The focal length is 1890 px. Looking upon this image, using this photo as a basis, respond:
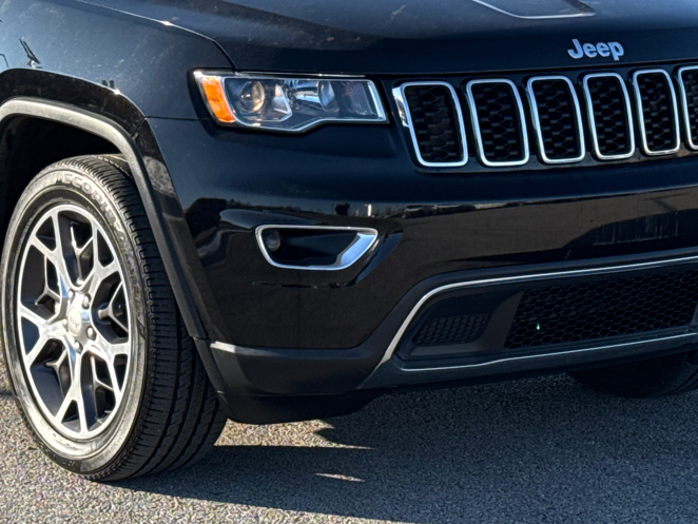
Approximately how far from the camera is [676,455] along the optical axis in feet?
16.1

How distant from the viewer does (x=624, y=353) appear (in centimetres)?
442

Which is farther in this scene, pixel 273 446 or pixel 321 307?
pixel 273 446

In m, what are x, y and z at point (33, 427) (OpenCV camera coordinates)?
(-0.80, 0.42, 4.79)

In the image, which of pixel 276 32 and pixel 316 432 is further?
pixel 316 432

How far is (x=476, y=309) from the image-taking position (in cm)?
419

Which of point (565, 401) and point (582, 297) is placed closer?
point (582, 297)

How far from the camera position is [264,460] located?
4.84 meters

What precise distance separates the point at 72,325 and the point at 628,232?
137 centimetres

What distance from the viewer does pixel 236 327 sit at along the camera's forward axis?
415 centimetres

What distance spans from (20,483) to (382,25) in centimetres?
146

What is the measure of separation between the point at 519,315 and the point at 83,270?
1085 millimetres

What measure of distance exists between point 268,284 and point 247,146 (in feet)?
0.99

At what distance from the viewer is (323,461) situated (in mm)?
4863

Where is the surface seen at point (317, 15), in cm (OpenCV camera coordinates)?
(-7, -56, 429)

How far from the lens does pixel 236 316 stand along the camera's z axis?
4.15m

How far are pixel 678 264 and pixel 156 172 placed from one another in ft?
3.97

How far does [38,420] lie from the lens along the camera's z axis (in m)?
4.77

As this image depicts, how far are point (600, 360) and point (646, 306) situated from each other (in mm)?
173

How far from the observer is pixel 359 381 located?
4191 millimetres

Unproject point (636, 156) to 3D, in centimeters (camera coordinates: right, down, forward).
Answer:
(65, -24, 436)
